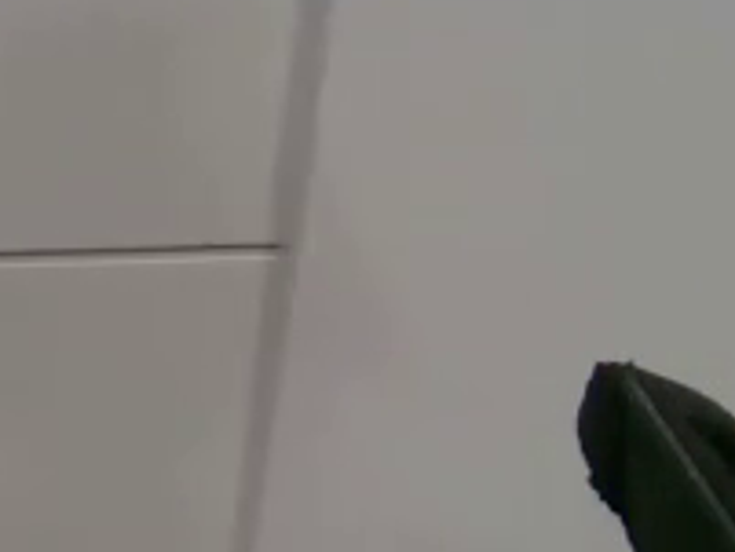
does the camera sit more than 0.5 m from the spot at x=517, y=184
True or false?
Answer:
False
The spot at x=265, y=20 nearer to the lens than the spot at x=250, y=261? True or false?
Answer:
True
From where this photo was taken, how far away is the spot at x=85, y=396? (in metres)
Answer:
0.381 m
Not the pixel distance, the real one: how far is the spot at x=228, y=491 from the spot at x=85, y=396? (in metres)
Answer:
0.074 m
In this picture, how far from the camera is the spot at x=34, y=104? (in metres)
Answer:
0.311 m
